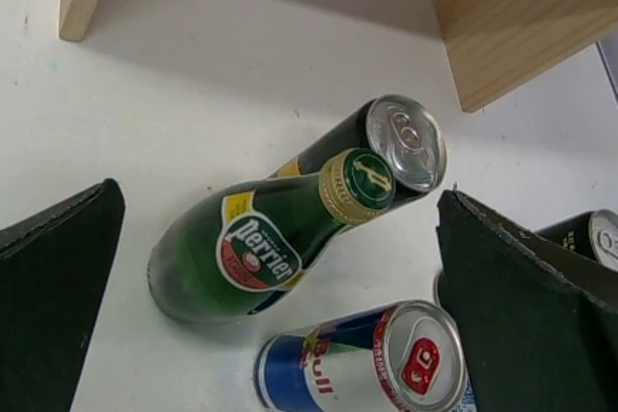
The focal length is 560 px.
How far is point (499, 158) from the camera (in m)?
0.57
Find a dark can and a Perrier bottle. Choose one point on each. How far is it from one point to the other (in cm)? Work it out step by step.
Dark can: at (597, 235), depth ≈ 34.6 cm
Perrier bottle: at (242, 247), depth ≈ 25.3 cm
Difference across the image ≈ 21.3 cm
Depth difference = 34.6 - 25.3 = 9.3 cm
Distance = √(difference across the image² + depth difference²) = √(21.3² + 9.3²) = 23.2 cm
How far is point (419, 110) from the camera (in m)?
0.31
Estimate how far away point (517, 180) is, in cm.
57.2
